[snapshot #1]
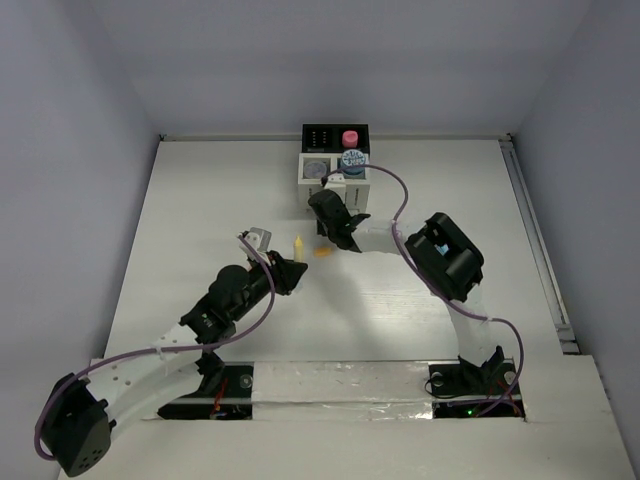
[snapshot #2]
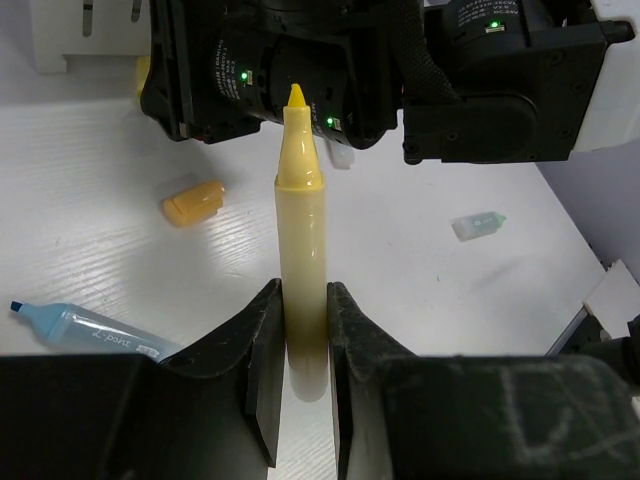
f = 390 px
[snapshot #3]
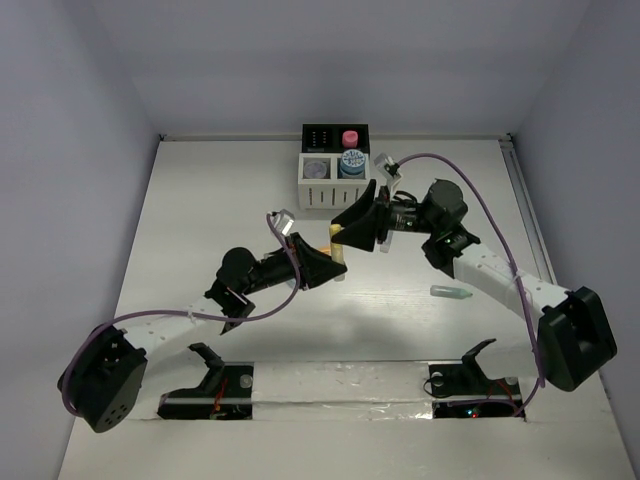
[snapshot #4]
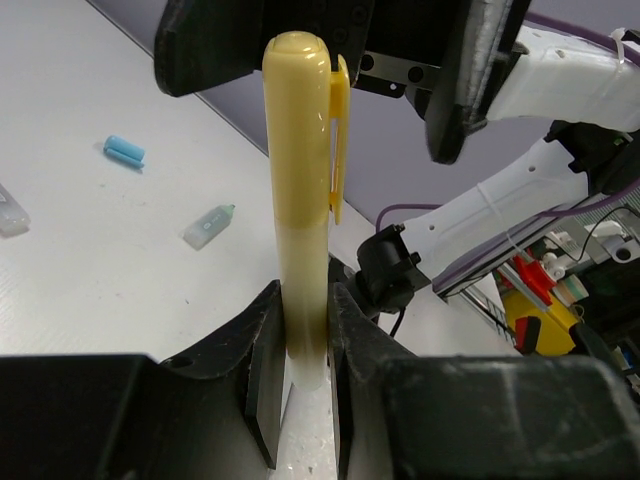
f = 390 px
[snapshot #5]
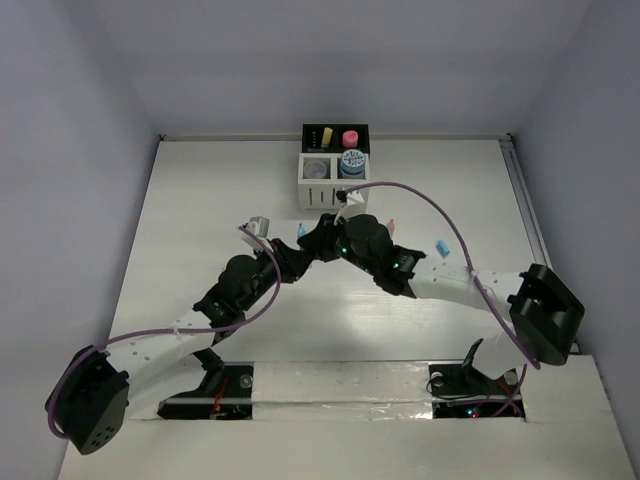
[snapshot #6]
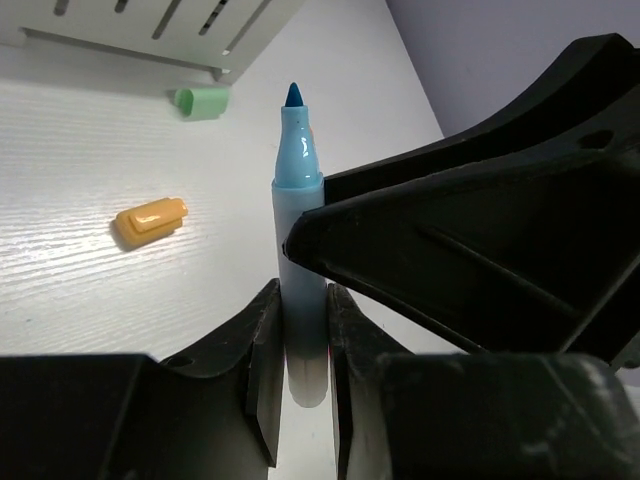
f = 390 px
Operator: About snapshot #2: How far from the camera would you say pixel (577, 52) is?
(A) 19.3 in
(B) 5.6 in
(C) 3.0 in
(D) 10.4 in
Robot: B
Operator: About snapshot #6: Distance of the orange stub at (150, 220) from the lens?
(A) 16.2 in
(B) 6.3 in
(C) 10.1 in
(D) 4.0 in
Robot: C
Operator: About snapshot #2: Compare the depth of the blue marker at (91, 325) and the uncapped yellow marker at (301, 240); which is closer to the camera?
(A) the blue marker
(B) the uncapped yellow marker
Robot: B
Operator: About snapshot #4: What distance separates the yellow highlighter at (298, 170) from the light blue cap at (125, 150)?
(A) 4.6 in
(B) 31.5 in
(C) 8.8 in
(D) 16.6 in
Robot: D
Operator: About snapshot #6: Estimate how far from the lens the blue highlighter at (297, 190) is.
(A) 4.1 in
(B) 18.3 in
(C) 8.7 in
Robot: A
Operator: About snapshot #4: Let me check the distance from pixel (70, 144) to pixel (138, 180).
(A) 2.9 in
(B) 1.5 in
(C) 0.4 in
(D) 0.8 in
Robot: A
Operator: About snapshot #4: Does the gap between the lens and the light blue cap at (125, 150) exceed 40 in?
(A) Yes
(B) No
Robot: B
